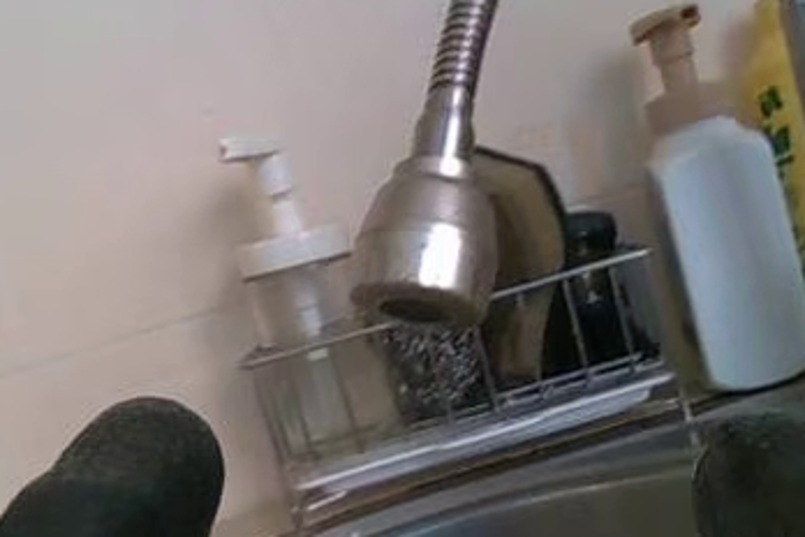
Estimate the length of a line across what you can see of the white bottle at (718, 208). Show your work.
True size ≈ 18.7 cm
Opposite edges: (668, 10), (763, 387)
Size in the image = sqrt((763 - 668)^2 + (387 - 10)^2) = 389 px
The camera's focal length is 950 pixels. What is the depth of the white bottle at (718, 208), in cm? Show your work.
Depth = focal length * true size / size in the image = 950 * 18.7 / 389 = 45.7 cm
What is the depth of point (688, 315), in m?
0.46
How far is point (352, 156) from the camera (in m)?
0.50
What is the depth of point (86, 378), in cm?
51.1
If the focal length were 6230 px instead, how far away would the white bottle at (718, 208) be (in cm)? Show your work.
Depth = focal length * true size / size in the image = 6230 * 18.7 / 389 = 299.5 cm
